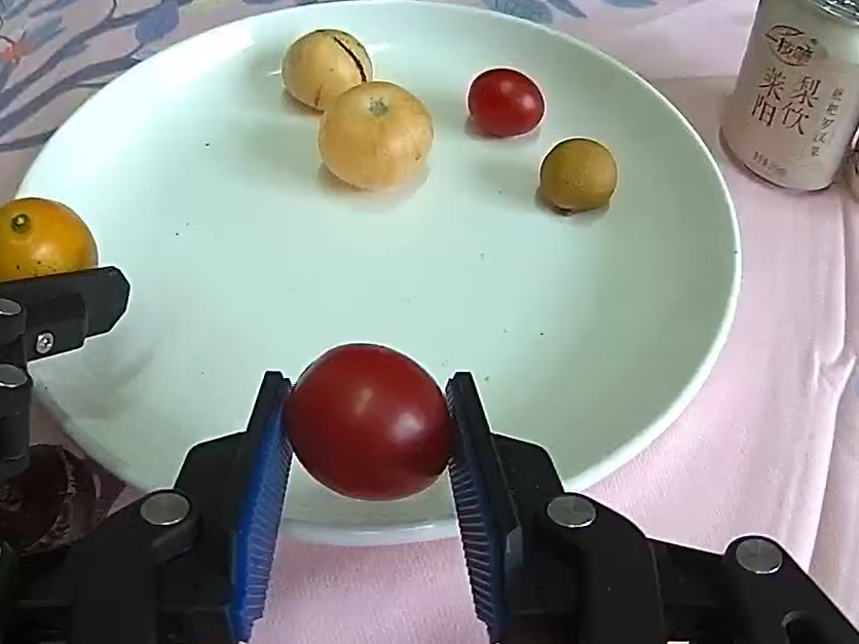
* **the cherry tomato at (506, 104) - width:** 0.031 metres
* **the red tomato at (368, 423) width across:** 0.028 metres
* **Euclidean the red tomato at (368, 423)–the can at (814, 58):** 0.229 metres
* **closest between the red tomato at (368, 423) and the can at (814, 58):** The red tomato
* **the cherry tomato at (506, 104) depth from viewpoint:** 0.249 metres
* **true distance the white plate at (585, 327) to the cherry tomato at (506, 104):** 0.100 metres
